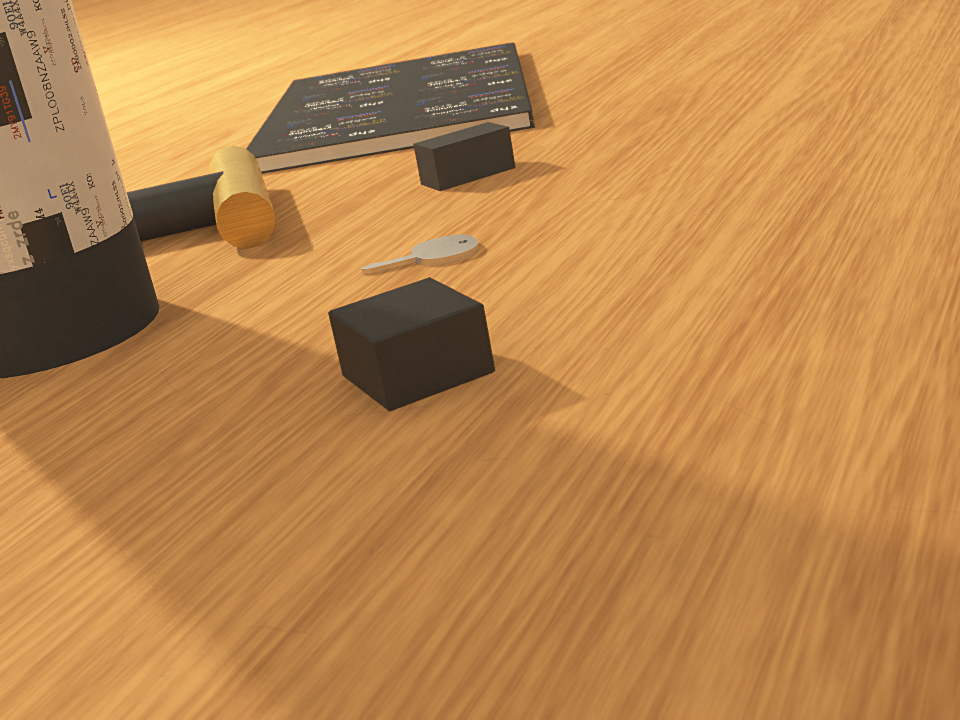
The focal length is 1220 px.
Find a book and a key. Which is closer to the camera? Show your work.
Book: at (392, 107), depth ≈ 76.2 cm
Key: at (432, 253), depth ≈ 50.2 cm
Compare the depths: 50.2 < 76.2
Closer to the camera: key
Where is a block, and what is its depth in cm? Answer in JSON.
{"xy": [412, 342], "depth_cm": 37.1}
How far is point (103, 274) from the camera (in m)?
0.465
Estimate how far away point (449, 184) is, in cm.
60.2
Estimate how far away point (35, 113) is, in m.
0.434
